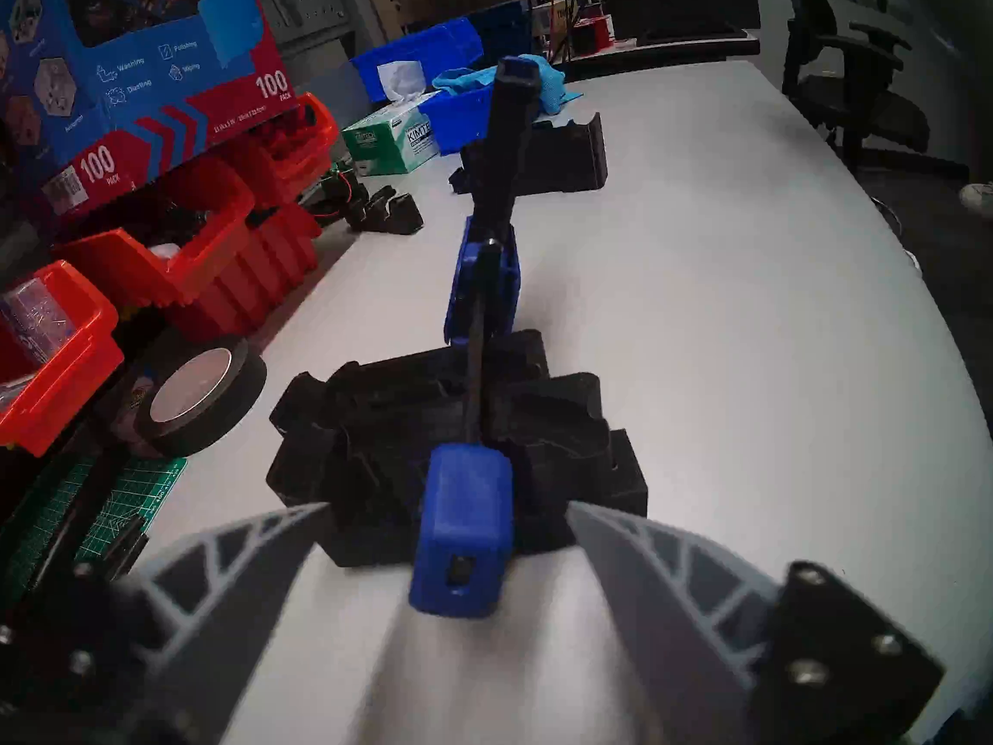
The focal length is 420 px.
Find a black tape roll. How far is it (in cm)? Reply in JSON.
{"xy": [200, 401], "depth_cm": 29.2}
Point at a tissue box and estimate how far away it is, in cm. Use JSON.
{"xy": [123, 67], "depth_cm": 18.8}
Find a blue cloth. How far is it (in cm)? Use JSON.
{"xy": [454, 79], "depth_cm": 55.9}
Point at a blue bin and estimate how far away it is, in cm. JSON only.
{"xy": [446, 46], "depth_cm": 55.2}
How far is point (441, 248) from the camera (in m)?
0.379
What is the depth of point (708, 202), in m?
0.295
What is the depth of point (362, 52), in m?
0.681
